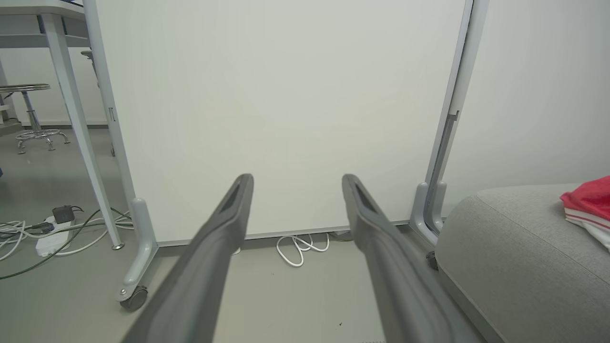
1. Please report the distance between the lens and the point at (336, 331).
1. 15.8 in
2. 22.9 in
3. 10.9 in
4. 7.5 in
2
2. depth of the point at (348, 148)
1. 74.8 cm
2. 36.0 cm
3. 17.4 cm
1
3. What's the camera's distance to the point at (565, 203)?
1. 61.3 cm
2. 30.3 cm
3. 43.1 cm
3
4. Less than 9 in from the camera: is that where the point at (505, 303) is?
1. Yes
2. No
2
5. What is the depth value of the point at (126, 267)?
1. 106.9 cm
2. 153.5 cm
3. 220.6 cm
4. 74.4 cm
4
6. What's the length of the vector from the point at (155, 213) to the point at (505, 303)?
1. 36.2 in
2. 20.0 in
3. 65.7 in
1
